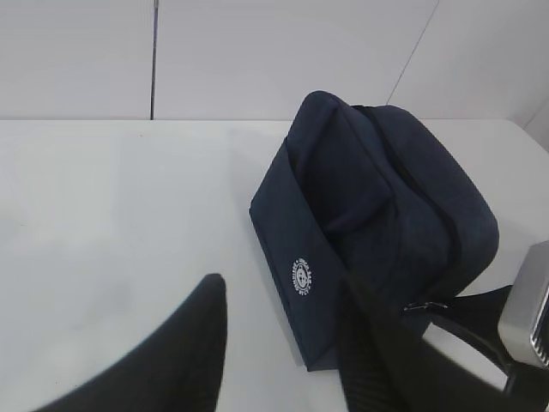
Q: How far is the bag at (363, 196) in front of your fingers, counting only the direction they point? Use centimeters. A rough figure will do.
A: Approximately 22 centimeters.
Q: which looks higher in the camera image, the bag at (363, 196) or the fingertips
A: In the camera image, the bag at (363, 196) appears higher than the fingertips.
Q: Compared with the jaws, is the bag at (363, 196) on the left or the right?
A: The bag at (363, 196)? right.
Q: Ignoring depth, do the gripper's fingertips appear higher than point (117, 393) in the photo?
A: Yes.
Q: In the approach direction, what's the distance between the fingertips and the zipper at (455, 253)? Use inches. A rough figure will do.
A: 7 inches along the approach axis.
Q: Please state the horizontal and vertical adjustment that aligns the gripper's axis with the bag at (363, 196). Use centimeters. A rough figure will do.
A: You'd move 7 centimeters to the right and 5 centimeters down.
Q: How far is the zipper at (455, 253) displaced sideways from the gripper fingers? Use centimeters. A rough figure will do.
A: It's 13 centimeters to the right.
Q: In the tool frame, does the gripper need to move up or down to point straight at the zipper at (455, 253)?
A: It's down in the gripper's frame.
